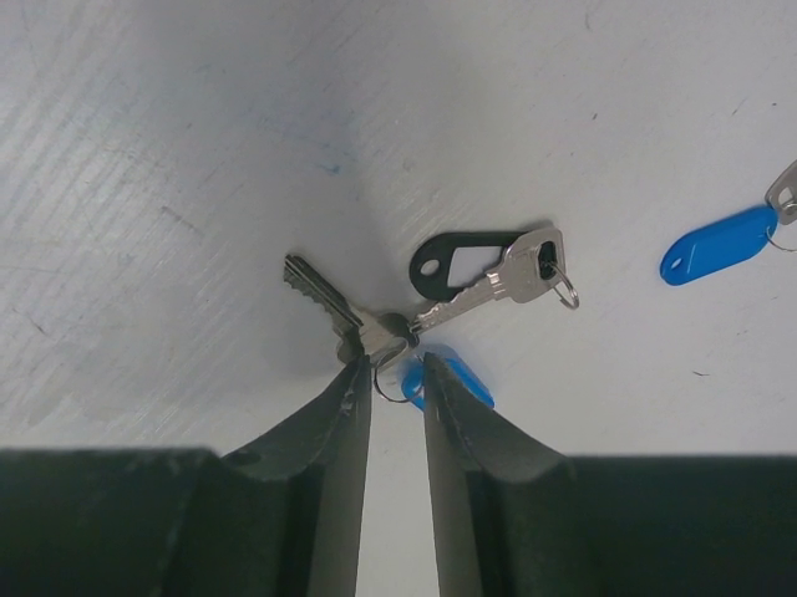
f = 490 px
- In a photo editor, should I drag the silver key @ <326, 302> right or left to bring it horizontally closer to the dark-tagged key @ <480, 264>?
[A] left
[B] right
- B
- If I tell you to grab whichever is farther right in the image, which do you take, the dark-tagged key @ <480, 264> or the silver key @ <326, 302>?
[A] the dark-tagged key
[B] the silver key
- A
